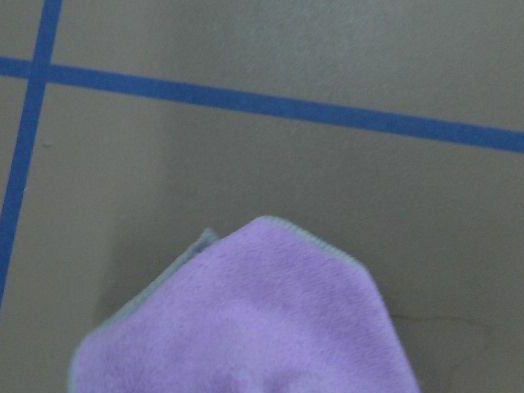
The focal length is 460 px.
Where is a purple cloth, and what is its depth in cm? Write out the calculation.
Position in the image: (266, 349)
Edges: (84, 340), (398, 340)
Span in pixels = 398 - 84 = 314 px
Actual span: about 14.5 cm
Distance from the camera = focal length * actual span / span in pixels = 460 * 14.5 / 314 = 21.2 cm
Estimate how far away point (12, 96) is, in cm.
25.1
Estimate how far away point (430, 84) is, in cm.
23.3
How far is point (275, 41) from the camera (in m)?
0.241
